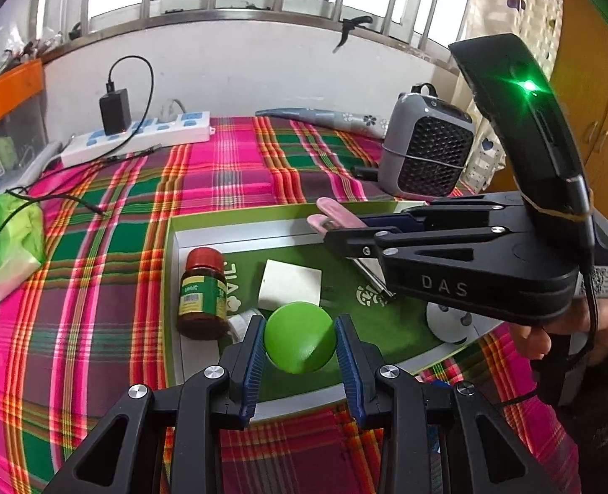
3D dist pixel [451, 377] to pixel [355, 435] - 8.9 cm
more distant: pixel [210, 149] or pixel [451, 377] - pixel [210, 149]
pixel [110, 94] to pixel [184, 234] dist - 29.1 cm
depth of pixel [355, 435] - 12.4 cm
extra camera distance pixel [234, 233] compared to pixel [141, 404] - 14.7 cm
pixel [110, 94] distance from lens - 24.6 cm
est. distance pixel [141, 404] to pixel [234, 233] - 15.8 cm
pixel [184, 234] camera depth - 18.6 cm
